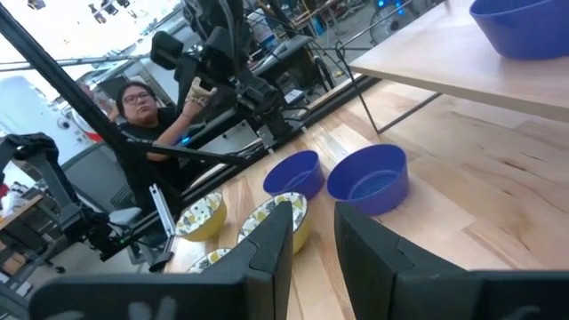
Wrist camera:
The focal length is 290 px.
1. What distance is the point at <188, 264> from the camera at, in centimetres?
57.0
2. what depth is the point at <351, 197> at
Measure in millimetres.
453
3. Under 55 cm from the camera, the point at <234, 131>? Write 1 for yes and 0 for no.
0
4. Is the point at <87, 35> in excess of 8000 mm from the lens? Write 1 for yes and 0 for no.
0
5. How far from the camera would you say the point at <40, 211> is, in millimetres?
3393
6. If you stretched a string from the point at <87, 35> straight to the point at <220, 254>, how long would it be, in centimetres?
468.7
